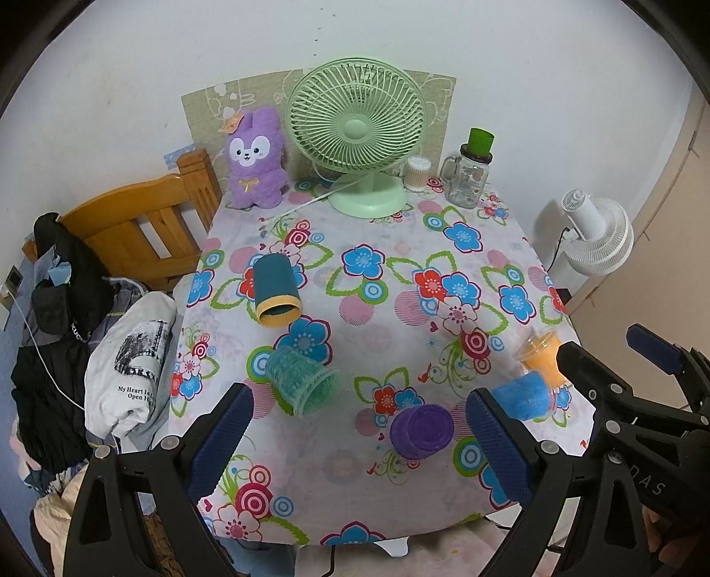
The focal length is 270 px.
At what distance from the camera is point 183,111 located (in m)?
0.39

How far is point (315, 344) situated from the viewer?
15.40 inches

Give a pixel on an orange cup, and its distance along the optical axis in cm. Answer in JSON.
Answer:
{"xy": [544, 355], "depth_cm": 32.3}

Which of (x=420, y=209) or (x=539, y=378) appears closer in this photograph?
(x=539, y=378)

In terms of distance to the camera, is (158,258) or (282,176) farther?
(158,258)

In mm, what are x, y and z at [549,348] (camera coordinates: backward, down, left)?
(-319, 56, -276)

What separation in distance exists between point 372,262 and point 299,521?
0.42m

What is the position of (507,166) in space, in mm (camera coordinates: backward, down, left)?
(-617, -410, -429)

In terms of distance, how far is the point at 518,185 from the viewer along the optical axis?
67.5 cm

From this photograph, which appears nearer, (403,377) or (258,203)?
(403,377)

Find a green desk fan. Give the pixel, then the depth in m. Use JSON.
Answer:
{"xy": [360, 138], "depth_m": 0.349}

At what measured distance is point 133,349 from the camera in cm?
45.1

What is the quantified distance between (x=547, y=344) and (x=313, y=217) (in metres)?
0.49

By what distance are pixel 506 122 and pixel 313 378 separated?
734mm

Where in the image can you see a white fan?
(595, 235)

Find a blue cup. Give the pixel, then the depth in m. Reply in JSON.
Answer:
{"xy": [524, 395], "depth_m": 0.291}

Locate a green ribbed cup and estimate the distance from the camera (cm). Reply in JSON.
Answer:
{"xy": [304, 380], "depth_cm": 29.4}

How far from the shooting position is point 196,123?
0.43 m

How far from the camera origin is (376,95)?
28.8cm

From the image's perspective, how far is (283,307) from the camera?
1.364 ft

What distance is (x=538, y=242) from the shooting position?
0.90 m

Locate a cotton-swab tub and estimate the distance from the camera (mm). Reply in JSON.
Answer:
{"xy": [418, 173], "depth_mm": 557}

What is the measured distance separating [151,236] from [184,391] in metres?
0.59
